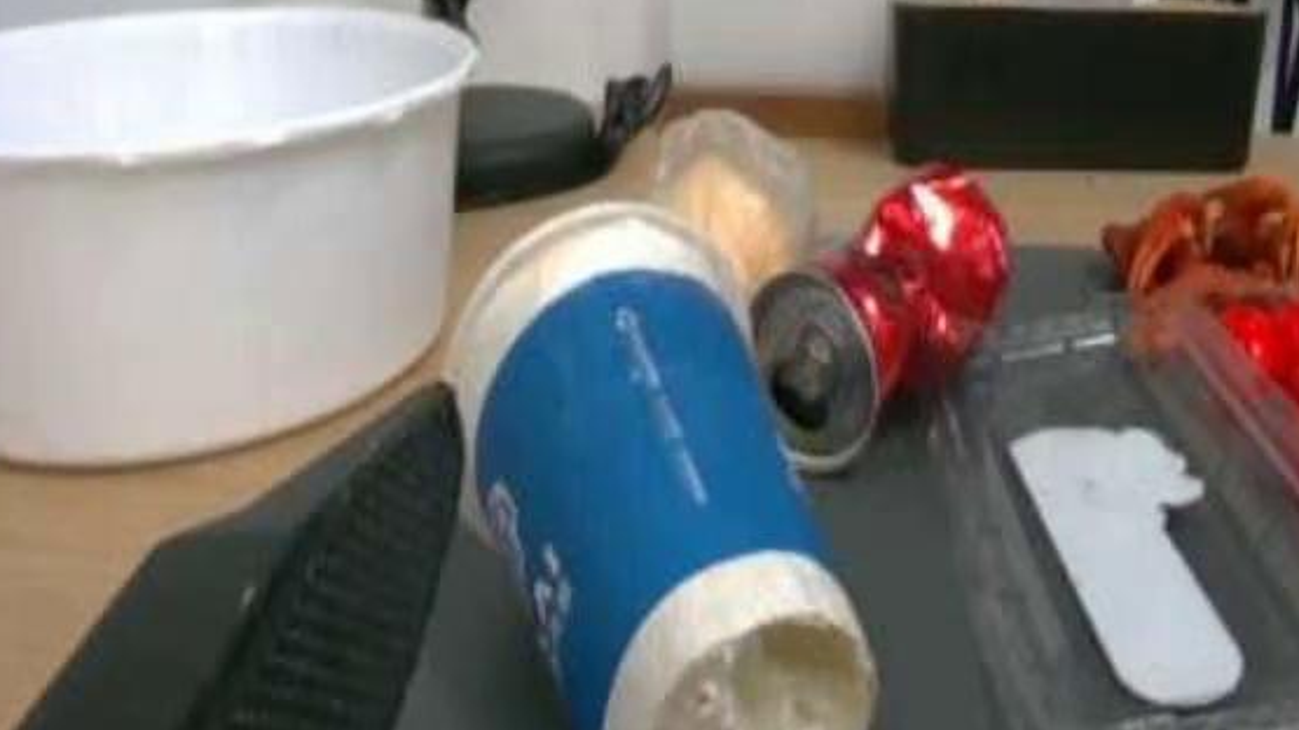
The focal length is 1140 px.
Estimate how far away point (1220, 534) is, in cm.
34.8
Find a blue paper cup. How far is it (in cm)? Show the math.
Pixel: (635, 487)
Edges: (521, 582), (796, 482)
Apparent size = √((796 − 521)² + (582 − 482)²) = 293 px
Actual size ≈ 6.4 cm
Depth = focal length × actual size / apparent size = 1140 × 6.4 / 293 = 24.9 cm
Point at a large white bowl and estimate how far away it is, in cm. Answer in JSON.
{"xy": [157, 237], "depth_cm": 36.4}
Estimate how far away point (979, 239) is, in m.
0.45
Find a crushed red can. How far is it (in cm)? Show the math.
Pixel: (883, 319)
Edges: (833, 250), (935, 385)
Apparent size = √((935 − 833)² + (385 − 250)²) = 169 px
Actual size ≈ 6.0 cm
Depth = focal length × actual size / apparent size = 1140 × 6.0 / 169 = 40.5 cm
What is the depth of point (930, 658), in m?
0.30
